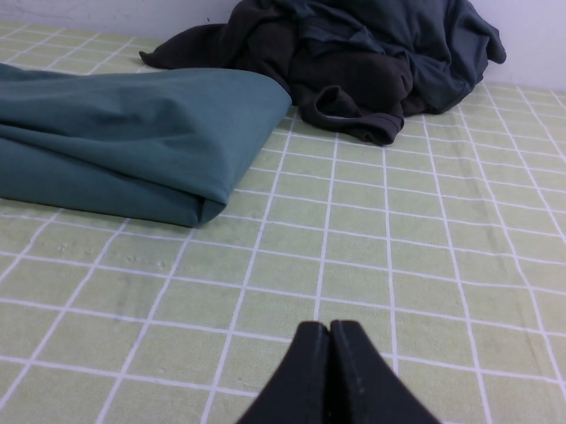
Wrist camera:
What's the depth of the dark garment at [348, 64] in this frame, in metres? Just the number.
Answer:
0.557
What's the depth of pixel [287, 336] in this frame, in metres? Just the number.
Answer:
0.304
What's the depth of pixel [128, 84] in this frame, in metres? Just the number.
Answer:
0.462
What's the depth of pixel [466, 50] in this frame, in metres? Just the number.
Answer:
0.603
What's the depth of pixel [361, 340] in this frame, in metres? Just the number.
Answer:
0.102
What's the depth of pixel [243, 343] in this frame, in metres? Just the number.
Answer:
0.298
